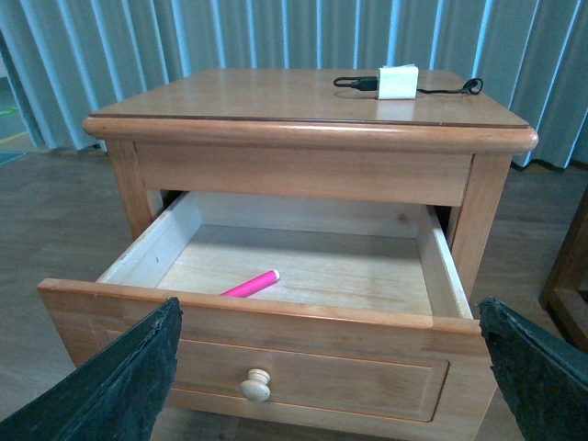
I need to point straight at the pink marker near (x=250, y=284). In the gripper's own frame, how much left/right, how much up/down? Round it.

2 inches to the left, 8 inches down.

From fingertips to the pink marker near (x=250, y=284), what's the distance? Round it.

Approx. 14 inches.

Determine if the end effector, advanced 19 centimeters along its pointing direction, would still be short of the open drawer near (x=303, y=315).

Nope.

